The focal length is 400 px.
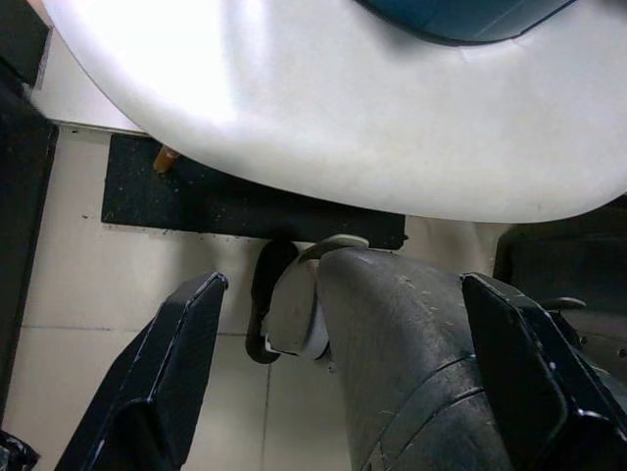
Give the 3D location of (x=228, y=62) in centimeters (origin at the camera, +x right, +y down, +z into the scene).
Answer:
(-4.5, -8.8, 20.8)

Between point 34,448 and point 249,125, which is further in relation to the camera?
point 34,448

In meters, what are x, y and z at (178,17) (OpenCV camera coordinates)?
(-0.069, -0.109, 0.202)

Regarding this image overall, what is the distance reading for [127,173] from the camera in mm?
599

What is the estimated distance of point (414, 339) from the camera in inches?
5.31

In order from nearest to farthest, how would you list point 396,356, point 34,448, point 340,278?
point 396,356 → point 340,278 → point 34,448

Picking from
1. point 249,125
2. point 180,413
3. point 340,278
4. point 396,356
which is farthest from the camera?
point 340,278

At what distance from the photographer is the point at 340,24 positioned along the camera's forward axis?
0.229 meters

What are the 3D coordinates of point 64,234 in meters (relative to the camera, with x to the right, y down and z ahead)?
(-0.378, 0.004, 0.597)

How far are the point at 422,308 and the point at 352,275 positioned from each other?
0.089 metres

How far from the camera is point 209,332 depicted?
0.315 feet

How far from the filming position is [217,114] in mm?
205

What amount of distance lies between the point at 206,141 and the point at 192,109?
1.8 cm

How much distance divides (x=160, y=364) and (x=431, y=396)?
7.8 cm

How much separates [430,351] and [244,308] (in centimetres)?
55.0

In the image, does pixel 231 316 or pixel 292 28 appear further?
pixel 231 316

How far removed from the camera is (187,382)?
0.264 ft

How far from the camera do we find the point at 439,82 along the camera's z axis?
240mm

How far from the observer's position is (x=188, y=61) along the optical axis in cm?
20.1

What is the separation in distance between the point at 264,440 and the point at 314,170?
577 millimetres

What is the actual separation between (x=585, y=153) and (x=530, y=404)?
238 mm

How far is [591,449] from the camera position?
0.066m
